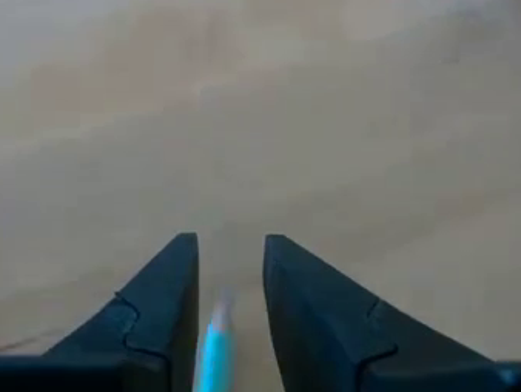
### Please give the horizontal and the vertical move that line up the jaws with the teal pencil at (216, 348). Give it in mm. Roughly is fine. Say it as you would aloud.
left by three millimetres, then down by forty-four millimetres

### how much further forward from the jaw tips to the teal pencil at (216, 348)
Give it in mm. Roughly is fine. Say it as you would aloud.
twenty-five millimetres

